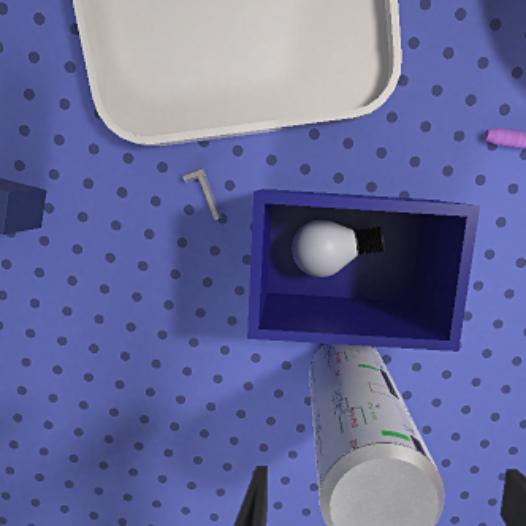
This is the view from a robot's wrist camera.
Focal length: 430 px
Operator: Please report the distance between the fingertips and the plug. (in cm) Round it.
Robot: 24 centimetres.
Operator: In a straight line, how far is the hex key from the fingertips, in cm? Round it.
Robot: 22 centimetres.
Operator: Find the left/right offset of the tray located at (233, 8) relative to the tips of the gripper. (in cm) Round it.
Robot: 6 centimetres left.
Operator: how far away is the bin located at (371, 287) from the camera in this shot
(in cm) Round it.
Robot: 30 centimetres.
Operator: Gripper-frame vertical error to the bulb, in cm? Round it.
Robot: 4 centimetres up.
